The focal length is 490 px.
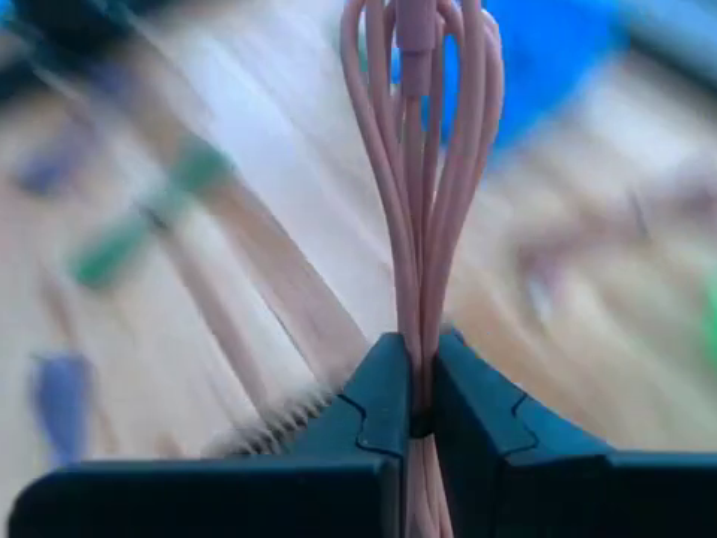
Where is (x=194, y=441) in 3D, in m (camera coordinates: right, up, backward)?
(-0.109, -0.116, -0.327)

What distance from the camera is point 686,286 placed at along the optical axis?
31.3 cm

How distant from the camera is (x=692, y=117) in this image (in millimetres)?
369

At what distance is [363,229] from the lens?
37.9 centimetres

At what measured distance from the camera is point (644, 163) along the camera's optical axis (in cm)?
36.0

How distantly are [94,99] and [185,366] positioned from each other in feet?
1.073

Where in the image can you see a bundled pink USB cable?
(414, 135)

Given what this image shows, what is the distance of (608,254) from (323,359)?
213 millimetres

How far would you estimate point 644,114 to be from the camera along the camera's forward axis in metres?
0.379

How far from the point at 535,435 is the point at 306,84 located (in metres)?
0.453

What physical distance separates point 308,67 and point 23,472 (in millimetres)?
406

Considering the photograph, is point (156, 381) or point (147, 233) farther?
point (147, 233)

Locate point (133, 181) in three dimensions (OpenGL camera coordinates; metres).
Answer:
(-0.204, 0.080, -0.447)

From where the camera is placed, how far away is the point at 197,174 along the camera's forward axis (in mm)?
436

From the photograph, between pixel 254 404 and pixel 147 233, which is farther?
pixel 147 233

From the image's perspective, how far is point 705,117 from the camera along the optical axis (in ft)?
1.204

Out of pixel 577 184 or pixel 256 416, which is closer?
pixel 256 416

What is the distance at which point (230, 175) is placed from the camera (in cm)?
42.8
